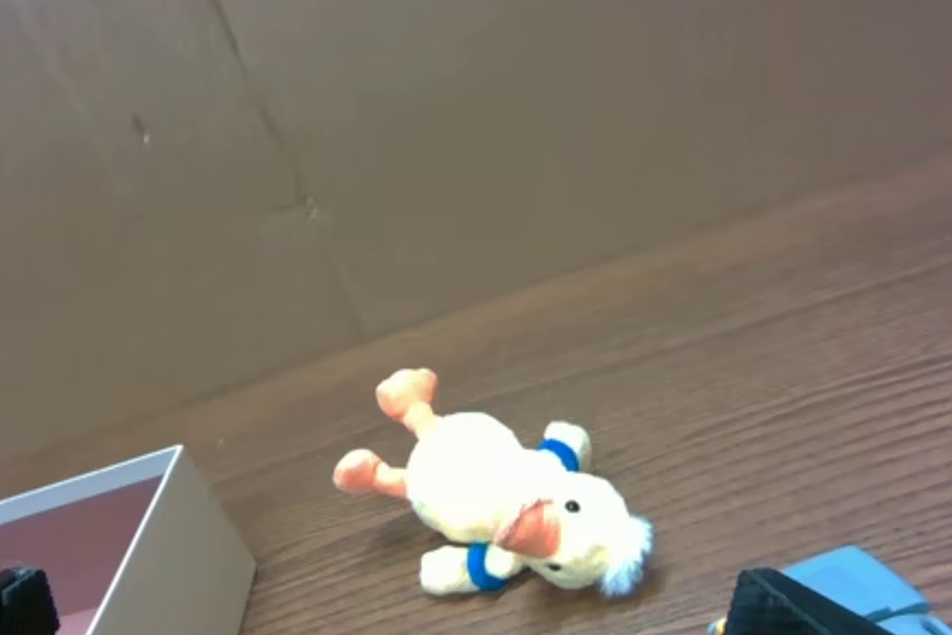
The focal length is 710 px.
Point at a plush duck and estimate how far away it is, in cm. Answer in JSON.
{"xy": [505, 505], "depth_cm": 32.6}
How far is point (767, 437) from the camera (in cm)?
35.7
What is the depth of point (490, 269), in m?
0.611
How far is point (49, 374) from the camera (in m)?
0.676
